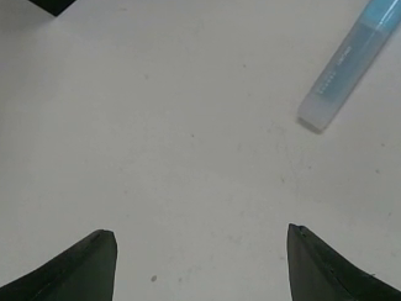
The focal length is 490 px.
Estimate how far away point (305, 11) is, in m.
0.359
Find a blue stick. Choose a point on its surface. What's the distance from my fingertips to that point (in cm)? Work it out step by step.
Where the fingertips would meet: at (201, 238), depth ≈ 14.9 cm
Blue stick: at (360, 48), depth ≈ 31.6 cm
Ahead = object depth - fingertip depth = 31.6 - 14.9 = 16.7 cm
Right of the fingertips ≈ 9.8 cm
Down from the fingertips ≈ -10.1 cm
Total distance = √(ahead² + right² + down²) = √(16.7² + 9.8² + (-10.1)²) = 21.8 cm
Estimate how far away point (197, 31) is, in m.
0.407
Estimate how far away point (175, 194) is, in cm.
38.2
